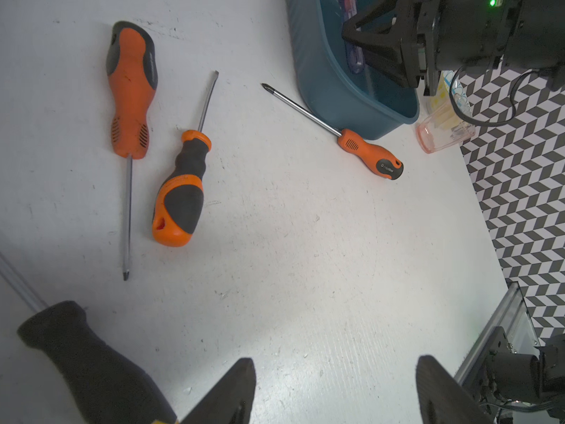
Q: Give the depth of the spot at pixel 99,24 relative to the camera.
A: Roughly 19.3 cm.
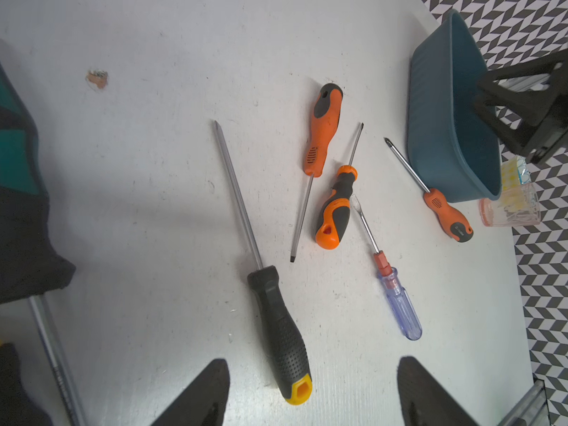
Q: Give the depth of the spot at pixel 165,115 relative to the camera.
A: Roughly 16.2 cm.
